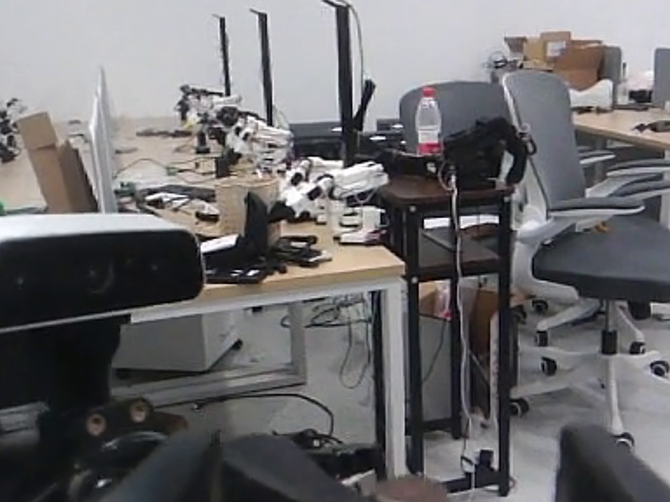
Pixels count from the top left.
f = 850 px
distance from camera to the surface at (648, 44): 438cm
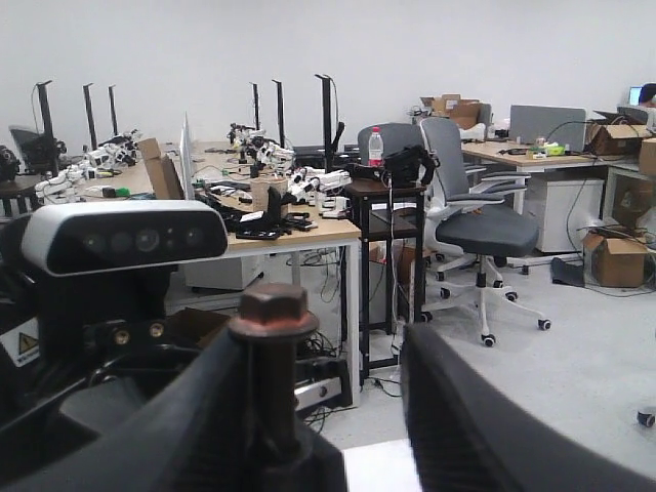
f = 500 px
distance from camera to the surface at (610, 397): 195cm
